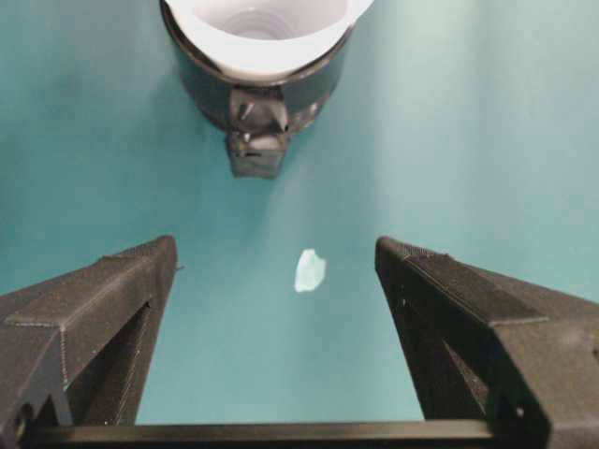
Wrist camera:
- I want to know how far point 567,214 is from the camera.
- 26.9 centimeters
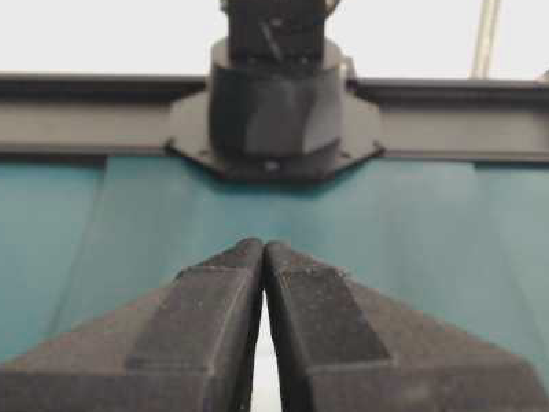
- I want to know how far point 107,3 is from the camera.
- 110.4 centimeters
